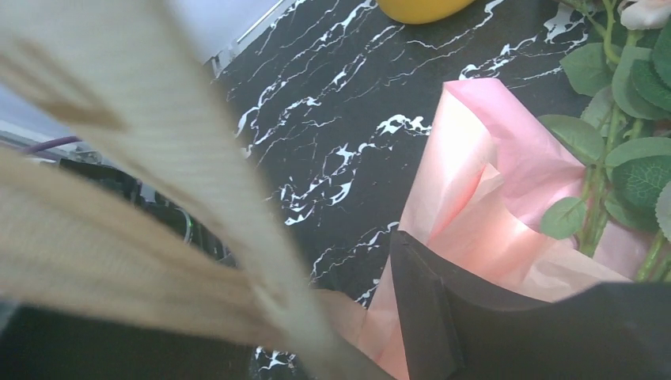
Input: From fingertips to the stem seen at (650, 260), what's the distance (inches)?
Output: 5.9
